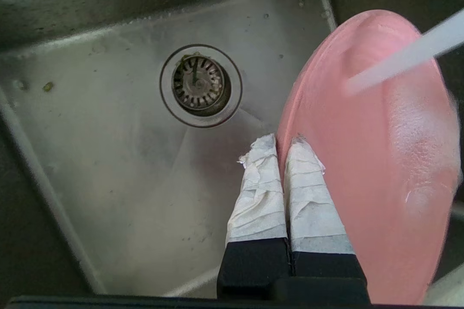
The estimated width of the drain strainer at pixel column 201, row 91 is 11.7 cm.
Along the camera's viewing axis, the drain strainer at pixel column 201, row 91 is 41.2 cm out.
